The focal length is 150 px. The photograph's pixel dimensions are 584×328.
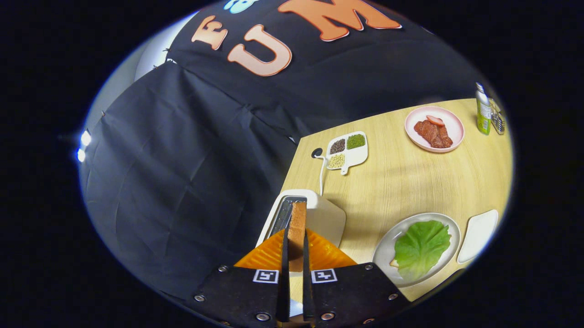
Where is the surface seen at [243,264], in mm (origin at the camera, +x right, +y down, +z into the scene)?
(-35, 72, 75)

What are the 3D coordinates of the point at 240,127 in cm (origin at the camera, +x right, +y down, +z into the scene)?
(-36.5, -32.1, 89.9)

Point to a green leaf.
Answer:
[419,248]

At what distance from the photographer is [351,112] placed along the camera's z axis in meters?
0.679

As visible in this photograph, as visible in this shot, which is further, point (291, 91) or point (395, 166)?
point (291, 91)

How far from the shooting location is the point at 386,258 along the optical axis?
0.218 m

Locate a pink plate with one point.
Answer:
(435, 129)

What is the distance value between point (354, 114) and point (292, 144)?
512 millimetres

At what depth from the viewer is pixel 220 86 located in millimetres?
767

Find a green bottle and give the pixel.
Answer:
[482, 111]

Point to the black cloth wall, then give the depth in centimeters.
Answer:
[182,173], 66.7 centimeters

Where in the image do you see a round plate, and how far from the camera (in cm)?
[385,248], 23.2 cm

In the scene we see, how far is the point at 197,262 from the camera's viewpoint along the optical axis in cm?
56.4

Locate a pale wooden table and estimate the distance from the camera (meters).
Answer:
(410,182), 0.297 meters

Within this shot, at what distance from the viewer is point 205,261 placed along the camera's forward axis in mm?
597

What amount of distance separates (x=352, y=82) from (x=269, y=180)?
840mm

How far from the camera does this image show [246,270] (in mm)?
64

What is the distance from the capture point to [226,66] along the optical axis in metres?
0.581

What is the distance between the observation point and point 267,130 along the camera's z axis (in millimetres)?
967

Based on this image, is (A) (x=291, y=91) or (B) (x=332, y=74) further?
(A) (x=291, y=91)

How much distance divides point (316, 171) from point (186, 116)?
0.870m

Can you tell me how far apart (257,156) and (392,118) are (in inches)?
32.69

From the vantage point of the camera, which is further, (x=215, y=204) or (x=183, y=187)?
(x=215, y=204)
